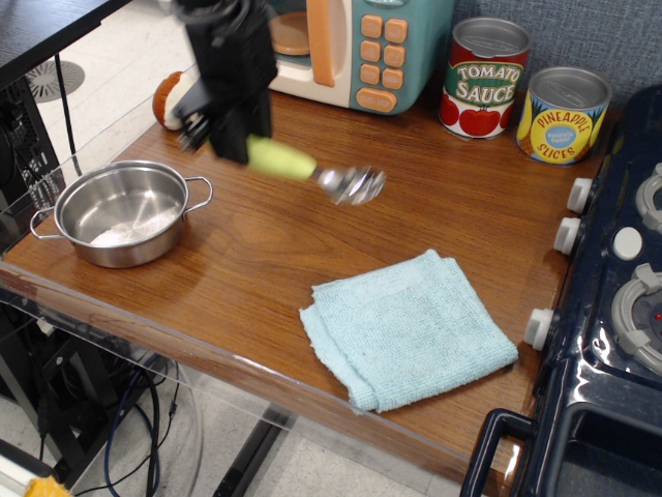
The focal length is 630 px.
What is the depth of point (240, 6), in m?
0.376
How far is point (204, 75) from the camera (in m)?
0.404
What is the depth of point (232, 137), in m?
0.417
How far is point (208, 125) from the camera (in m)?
0.407
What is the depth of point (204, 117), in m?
0.410
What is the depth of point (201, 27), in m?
0.369
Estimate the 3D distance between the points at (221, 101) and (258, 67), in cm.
4.7
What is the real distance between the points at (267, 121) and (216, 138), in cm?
3.8
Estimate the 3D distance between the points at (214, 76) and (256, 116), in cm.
5.6
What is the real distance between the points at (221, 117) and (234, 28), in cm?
6.2
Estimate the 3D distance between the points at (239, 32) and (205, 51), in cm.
3.6
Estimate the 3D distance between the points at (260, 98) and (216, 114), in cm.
4.1
